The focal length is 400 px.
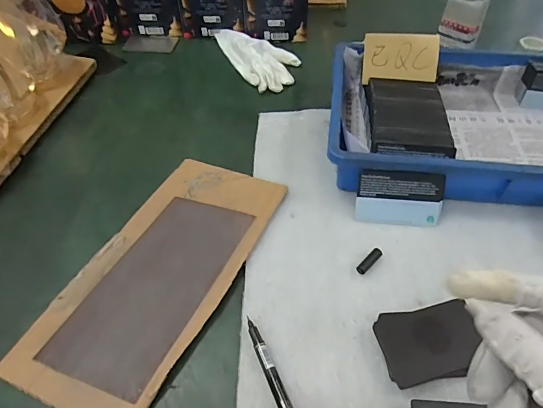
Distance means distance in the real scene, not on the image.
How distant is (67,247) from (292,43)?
0.483m

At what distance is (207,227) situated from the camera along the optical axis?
41.6 centimetres

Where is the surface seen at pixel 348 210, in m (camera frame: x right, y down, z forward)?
(0.083, 0.007, 0.428)

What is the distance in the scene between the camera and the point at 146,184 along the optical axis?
47.0cm

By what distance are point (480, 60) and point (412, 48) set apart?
0.119 m

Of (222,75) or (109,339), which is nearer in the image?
(109,339)

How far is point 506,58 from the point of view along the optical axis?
52.9 centimetres

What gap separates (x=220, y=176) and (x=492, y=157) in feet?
1.074

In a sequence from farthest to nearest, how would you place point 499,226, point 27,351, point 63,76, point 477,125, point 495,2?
point 495,2 > point 63,76 > point 477,125 > point 499,226 > point 27,351

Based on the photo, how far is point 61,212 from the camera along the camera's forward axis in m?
0.442

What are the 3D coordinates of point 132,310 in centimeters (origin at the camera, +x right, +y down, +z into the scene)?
(-12.2, 9.4, 35.6)

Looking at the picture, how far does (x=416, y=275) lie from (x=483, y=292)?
6.65 inches

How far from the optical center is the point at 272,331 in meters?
0.345

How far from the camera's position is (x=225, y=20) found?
679 mm

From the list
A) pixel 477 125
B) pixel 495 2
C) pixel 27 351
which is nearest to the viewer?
pixel 27 351

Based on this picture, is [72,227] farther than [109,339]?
Yes

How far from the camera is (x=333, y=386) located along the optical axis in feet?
1.022

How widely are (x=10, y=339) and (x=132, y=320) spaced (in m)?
0.100

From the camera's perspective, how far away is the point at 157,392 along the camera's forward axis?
0.312 meters

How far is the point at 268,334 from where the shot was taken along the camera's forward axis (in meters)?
0.343

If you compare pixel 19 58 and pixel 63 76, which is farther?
pixel 63 76

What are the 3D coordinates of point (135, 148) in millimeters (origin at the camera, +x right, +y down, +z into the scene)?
(-171, -70, 511)

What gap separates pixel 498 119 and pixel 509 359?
1.344ft
